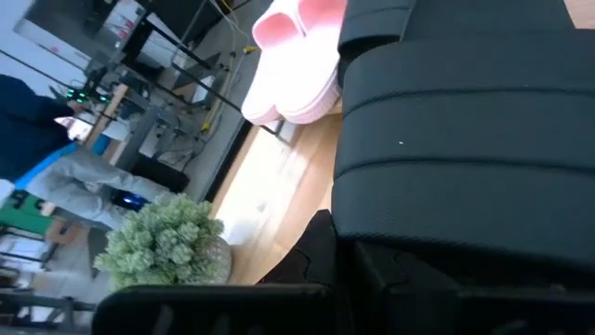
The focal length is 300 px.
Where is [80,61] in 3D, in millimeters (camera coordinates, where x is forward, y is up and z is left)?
(3629, 1332, 2682)

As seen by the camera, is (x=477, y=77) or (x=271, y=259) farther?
(x=271, y=259)

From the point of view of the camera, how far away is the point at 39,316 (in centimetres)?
246.1

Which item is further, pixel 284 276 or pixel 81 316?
pixel 81 316

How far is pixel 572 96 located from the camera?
8.3cm

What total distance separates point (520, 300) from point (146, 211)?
0.352 metres

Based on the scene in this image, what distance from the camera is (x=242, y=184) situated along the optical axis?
465 mm

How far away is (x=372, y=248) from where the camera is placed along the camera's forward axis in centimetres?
7.4

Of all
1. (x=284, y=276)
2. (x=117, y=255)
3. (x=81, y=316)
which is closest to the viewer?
(x=284, y=276)

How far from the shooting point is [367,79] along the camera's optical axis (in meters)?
0.103

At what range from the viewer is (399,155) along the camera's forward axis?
87mm

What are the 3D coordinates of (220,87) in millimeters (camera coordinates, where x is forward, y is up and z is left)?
(3343, 936, 886)

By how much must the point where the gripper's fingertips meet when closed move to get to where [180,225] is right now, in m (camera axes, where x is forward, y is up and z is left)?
(0.210, -0.039, 0.137)

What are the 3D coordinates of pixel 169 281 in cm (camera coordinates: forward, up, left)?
(31.1, -11.5, 13.6)

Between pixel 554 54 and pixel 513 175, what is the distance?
44 millimetres

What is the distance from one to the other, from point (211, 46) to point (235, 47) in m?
0.762

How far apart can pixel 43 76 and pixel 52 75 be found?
4.04 inches

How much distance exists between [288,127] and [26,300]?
3.152m

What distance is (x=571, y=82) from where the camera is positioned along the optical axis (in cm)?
8.4

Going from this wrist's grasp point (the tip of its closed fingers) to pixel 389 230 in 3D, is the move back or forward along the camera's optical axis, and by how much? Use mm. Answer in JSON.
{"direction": "back", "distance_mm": 33}

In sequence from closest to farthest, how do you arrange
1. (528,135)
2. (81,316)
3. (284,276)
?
(284,276) → (528,135) → (81,316)

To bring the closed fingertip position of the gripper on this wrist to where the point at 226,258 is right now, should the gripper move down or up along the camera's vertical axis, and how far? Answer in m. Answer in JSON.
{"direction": "down", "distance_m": 0.091}

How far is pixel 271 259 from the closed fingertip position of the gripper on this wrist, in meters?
0.261

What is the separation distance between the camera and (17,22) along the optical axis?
3281 millimetres

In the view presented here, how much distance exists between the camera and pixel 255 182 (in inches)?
17.55

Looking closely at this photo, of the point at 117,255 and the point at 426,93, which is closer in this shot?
the point at 426,93

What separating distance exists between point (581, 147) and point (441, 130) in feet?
0.110
